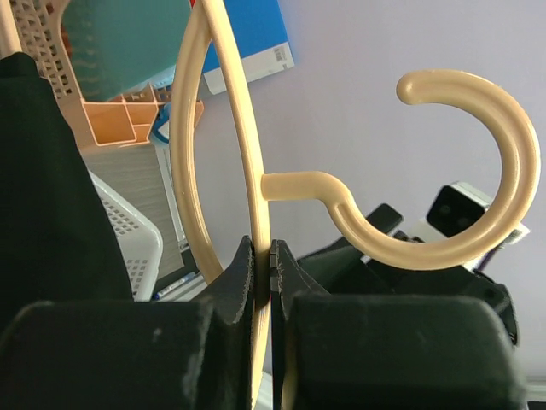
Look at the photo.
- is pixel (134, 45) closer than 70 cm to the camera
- Yes
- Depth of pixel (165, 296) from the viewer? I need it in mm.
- Pixel (165, 296) sits about 682 mm away.
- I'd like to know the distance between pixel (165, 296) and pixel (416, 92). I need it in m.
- Just about 0.662 m.
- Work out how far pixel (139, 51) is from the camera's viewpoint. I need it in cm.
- That's 43.4 cm.
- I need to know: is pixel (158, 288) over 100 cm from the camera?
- No
